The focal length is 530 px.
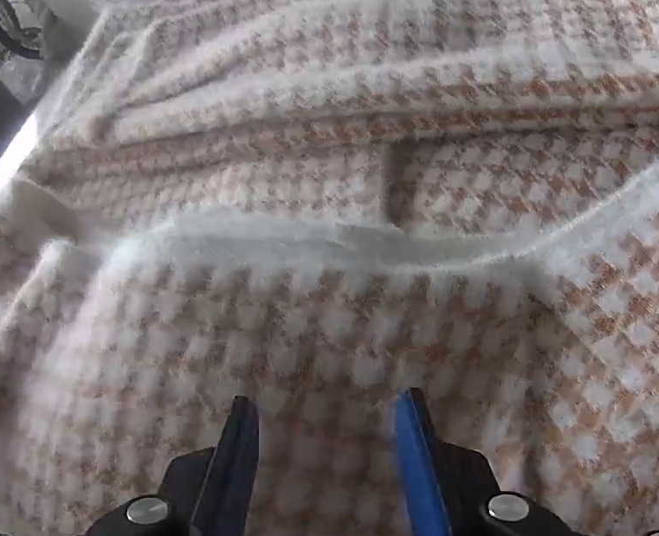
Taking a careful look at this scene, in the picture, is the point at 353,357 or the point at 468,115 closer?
the point at 353,357

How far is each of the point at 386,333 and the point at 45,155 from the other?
0.257 meters

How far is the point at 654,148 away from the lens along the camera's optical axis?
0.162m

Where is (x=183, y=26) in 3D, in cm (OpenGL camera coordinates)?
(-9.5, 15.9, -31.6)

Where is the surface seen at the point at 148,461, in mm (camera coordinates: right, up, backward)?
(-53, -56, -142)

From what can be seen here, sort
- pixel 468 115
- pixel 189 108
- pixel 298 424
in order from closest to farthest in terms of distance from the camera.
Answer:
pixel 298 424 → pixel 468 115 → pixel 189 108

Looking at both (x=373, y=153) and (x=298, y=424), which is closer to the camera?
(x=298, y=424)

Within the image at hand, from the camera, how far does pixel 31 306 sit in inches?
7.92

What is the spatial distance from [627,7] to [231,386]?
22.3 centimetres

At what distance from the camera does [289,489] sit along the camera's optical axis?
13.0 cm

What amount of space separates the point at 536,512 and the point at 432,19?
0.212m

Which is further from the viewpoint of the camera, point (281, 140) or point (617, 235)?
point (281, 140)

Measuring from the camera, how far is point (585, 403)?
13.0cm

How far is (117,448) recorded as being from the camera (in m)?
0.147

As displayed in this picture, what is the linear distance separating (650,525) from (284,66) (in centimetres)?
22.9

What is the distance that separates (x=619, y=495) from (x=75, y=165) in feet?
1.000

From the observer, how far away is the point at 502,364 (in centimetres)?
14.2

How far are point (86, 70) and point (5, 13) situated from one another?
1837 millimetres

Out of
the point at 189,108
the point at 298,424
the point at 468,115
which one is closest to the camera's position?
the point at 298,424

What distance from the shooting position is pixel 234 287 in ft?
0.491

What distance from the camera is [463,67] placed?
186mm

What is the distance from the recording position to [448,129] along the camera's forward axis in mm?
195

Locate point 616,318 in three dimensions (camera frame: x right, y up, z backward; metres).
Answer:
(0.082, -0.014, -0.137)
